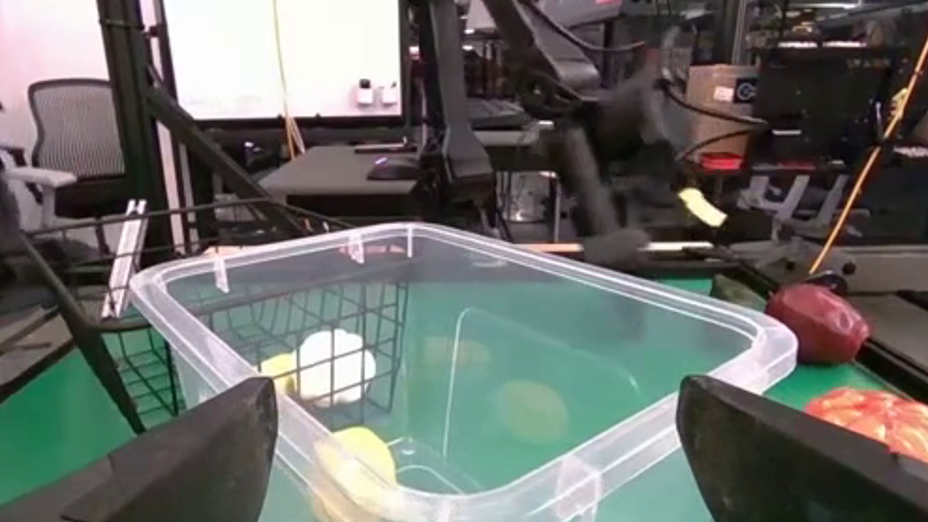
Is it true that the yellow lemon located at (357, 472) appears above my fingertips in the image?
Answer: No
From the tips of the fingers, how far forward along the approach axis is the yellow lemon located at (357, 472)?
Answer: 0.026 m
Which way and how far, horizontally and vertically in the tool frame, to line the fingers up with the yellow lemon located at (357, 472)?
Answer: Left: 0.027 m; down: 0.034 m
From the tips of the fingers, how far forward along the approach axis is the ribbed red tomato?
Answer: 0.202 m
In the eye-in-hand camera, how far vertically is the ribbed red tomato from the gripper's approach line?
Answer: Down: 0.126 m
